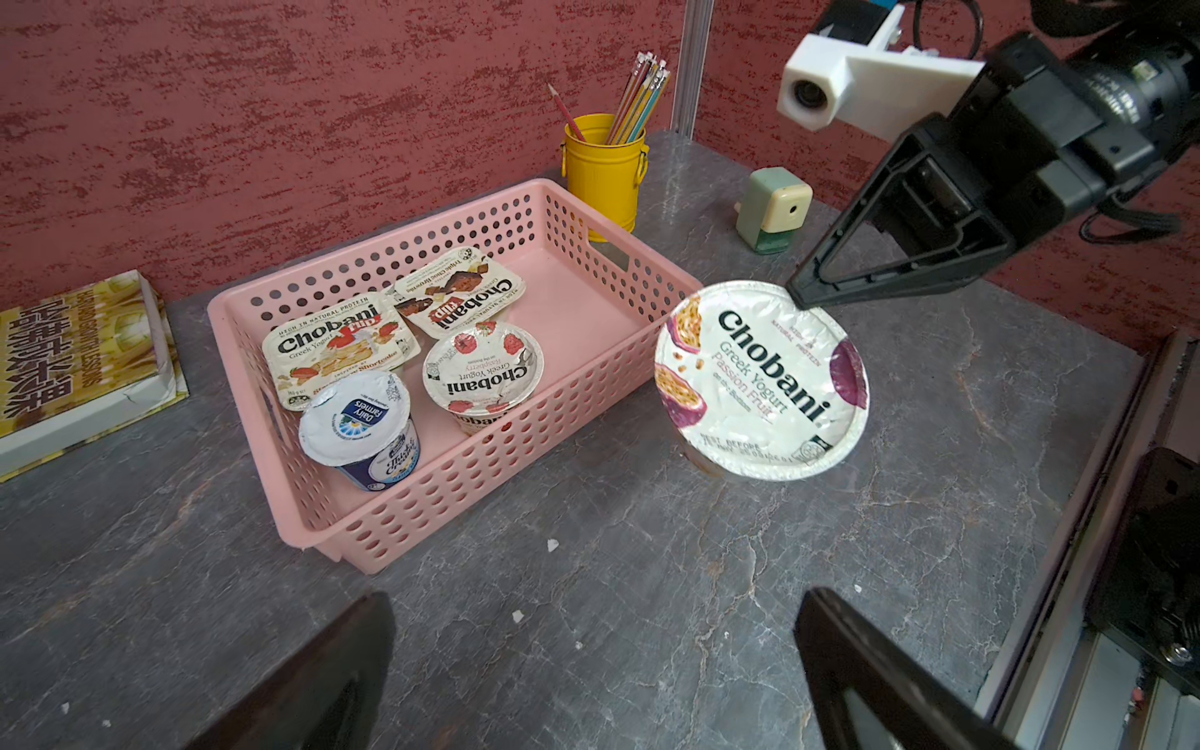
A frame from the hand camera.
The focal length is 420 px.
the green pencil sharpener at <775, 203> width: 7.8 centimeters.
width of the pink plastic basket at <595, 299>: 34.0 centimeters.
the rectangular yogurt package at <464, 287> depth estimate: 42.5 centimeters.
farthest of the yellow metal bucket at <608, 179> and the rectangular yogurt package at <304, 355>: The yellow metal bucket.
